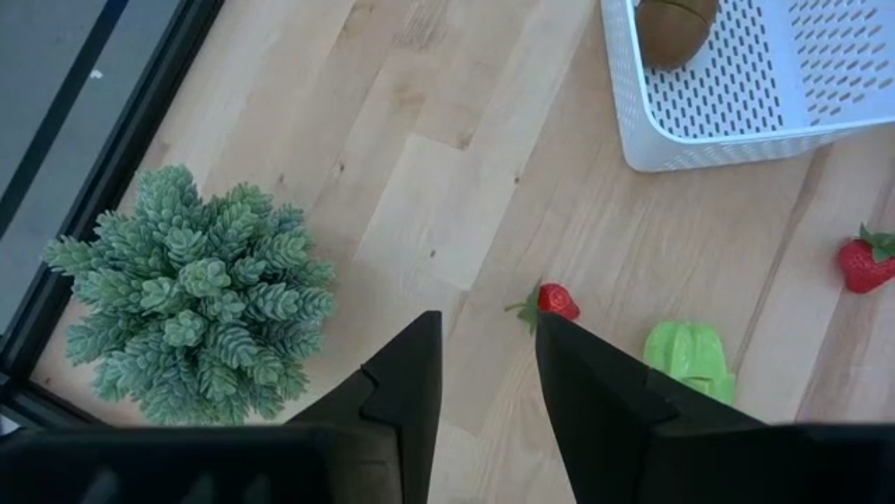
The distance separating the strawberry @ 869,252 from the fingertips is 12.3 in.
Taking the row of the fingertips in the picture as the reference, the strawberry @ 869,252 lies above it.
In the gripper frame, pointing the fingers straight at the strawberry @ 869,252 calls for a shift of 10.1 in to the right and 1.6 in down.
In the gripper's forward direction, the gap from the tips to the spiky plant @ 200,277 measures 4.1 in.
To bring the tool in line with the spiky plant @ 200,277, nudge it left.
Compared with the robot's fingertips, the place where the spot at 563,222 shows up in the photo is higher.
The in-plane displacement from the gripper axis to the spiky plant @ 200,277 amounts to 5.2 in to the left and 1.1 in down.
